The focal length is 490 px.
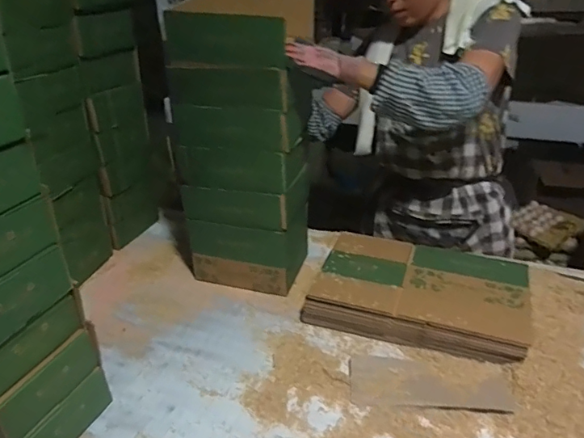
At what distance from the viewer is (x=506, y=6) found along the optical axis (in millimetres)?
1079

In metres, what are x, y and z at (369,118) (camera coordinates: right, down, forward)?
(0.197, -0.257, 1.273)

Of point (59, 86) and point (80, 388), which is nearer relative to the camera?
point (80, 388)

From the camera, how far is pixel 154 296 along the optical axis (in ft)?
3.89

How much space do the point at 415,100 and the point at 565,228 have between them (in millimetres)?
1924

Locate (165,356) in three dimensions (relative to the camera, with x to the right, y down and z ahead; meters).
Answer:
(-0.266, 0.288, 1.016)

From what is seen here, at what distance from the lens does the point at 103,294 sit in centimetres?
117.0

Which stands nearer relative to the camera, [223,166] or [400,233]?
[223,166]

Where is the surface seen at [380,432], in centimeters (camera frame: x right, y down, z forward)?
(15.3, 36.9, 86.3)

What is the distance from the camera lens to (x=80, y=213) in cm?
119.7

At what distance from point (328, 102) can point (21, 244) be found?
0.92 meters

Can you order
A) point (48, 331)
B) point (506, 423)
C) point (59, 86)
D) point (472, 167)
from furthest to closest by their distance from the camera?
1. point (472, 167)
2. point (59, 86)
3. point (506, 423)
4. point (48, 331)

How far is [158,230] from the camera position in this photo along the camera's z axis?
1.47m

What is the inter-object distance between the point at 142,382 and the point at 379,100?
0.72 m

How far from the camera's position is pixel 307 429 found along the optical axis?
87.4cm

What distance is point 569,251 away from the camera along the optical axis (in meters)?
2.49

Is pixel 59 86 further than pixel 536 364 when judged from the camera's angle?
Yes

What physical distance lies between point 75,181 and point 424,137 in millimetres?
843

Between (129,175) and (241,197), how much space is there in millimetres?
397

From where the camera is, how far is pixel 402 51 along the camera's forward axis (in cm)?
123.9

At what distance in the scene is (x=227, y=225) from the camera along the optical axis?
1.15 m

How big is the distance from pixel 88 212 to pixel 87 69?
34.8 centimetres

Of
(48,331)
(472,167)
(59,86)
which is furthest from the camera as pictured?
(472,167)
